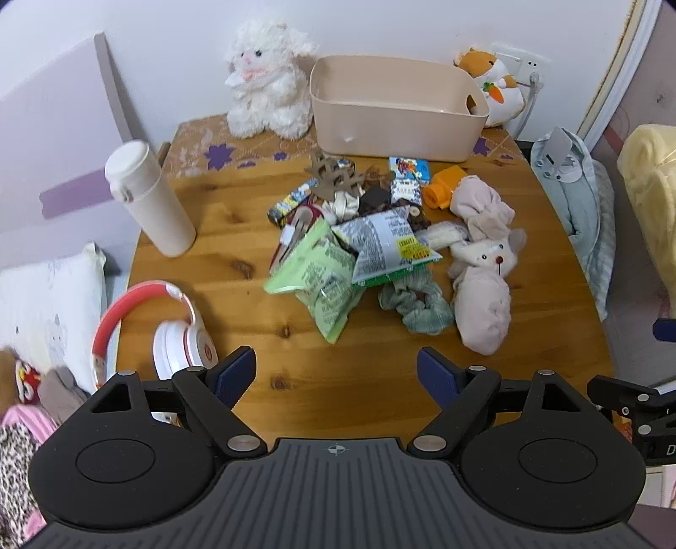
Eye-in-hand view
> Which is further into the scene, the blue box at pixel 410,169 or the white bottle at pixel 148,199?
the blue box
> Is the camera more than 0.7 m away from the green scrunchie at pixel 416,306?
no
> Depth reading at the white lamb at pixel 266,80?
0.458 m
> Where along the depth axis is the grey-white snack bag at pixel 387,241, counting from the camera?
0.353 m
